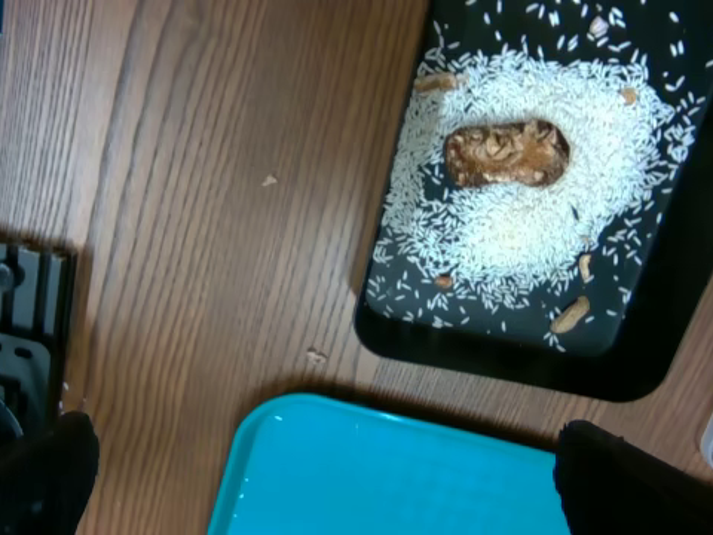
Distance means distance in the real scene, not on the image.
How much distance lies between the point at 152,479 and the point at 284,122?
268mm

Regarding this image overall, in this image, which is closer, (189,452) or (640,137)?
(640,137)

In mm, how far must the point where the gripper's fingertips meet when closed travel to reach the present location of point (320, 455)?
262

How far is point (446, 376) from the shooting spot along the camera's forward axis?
0.33 m

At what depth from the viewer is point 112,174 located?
11.06 inches

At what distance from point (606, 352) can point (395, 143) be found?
19.3 cm

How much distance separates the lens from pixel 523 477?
13.65 inches

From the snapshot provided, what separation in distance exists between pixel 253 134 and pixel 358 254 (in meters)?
0.10

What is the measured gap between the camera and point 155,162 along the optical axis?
0.28 m

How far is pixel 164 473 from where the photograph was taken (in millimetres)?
339

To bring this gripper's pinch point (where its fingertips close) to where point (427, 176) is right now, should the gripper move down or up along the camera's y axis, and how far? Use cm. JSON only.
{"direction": "up", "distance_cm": 8.7}

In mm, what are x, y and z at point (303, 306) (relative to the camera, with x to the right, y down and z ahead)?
(-34, 25, 308)

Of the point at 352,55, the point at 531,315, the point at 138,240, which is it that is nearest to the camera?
the point at 352,55

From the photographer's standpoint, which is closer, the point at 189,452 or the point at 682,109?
the point at 682,109

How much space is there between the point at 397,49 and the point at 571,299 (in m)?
0.18

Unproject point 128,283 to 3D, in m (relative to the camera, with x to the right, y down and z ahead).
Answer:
(-0.146, 0.010, 0.300)

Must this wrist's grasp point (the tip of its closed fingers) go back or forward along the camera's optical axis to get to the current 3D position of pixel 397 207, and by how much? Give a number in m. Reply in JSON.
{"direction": "forward", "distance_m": 0.196}

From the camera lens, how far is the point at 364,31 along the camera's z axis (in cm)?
26.6

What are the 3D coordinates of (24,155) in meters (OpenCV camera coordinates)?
(-0.199, -0.067, 0.275)

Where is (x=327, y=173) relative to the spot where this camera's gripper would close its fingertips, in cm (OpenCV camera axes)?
(-1.1, -9.0, 19.2)

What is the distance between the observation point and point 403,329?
12.26 inches

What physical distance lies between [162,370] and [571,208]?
27.9 centimetres

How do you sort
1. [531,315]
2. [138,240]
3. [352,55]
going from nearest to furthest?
[352,55] → [138,240] → [531,315]

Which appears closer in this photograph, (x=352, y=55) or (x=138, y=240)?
(x=352, y=55)

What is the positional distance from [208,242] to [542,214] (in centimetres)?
20.3

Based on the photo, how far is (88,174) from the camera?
0.28 m

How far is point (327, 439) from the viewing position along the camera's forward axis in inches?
13.13
